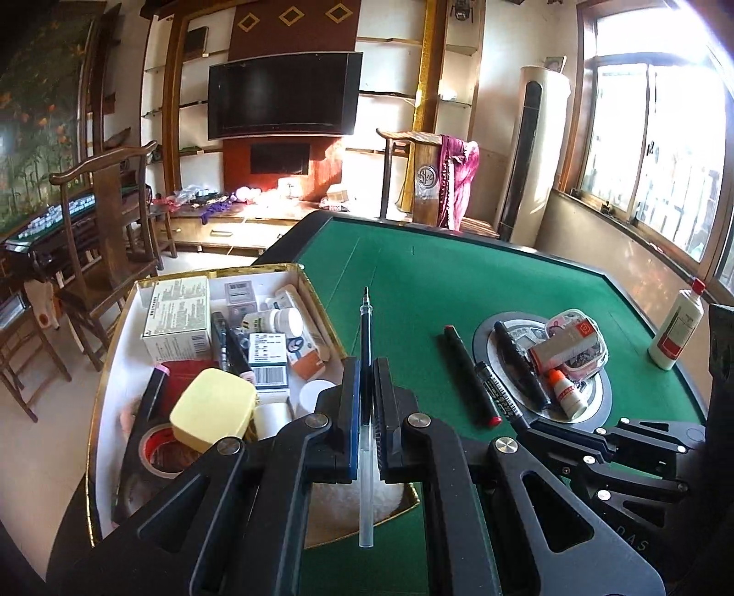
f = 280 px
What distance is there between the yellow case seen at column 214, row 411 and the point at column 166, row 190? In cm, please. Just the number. 286.8
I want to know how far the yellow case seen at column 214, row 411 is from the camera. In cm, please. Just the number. 15.0
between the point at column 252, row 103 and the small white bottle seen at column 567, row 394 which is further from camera point at column 252, row 103
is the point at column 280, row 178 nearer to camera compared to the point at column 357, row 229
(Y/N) N
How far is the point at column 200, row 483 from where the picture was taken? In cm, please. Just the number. 5.1
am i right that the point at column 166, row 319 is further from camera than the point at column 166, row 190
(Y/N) N
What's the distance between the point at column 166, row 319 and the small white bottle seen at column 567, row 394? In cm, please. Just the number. 43.2
